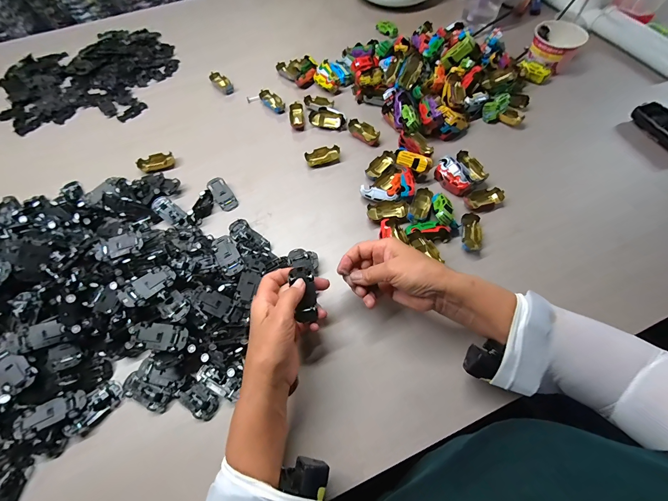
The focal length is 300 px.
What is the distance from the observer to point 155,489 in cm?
42.2

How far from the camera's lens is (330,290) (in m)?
0.424

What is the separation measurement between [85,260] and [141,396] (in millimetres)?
206

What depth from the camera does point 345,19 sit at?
2.557 feet

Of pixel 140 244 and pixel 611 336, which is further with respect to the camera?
pixel 140 244

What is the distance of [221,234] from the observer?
0.474m

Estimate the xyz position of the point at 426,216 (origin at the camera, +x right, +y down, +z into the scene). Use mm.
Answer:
(147, -53, 467)

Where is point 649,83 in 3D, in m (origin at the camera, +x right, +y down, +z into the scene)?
(0.619, -0.327, 0.580)

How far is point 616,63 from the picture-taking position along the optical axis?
0.618 m

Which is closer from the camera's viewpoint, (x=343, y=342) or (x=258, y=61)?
(x=343, y=342)

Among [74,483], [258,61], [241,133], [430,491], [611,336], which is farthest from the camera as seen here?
[258,61]

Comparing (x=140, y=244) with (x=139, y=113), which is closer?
(x=140, y=244)

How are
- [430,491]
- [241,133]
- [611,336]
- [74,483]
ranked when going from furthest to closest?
[241,133], [74,483], [611,336], [430,491]

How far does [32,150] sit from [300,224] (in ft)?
1.909

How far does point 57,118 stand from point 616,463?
3.206ft

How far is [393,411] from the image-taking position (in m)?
0.348

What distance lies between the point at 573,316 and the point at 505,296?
73 mm

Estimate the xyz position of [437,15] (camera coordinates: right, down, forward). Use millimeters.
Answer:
(256, -580, 734)

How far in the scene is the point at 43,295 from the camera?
38.0 centimetres

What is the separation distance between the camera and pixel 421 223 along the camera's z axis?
46.1 cm

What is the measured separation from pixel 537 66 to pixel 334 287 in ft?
2.063

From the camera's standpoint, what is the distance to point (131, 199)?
0.494 metres

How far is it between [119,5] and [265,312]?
2247mm
